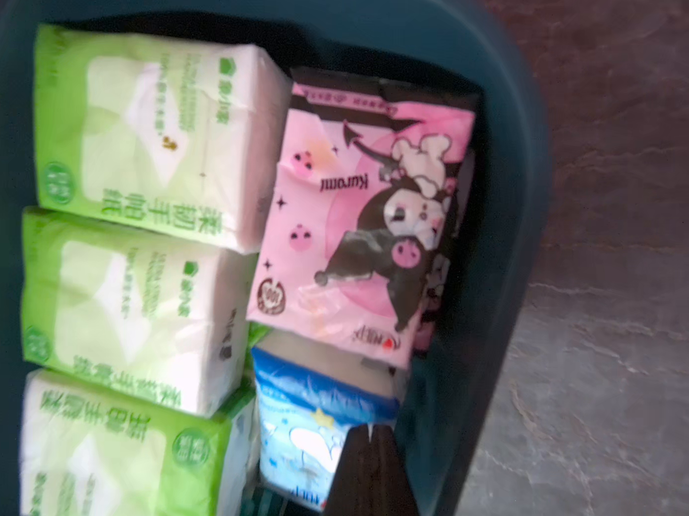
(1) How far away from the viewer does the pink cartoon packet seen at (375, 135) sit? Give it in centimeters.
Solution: 8.6 centimeters
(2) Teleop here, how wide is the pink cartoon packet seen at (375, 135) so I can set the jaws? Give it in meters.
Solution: 0.047 meters
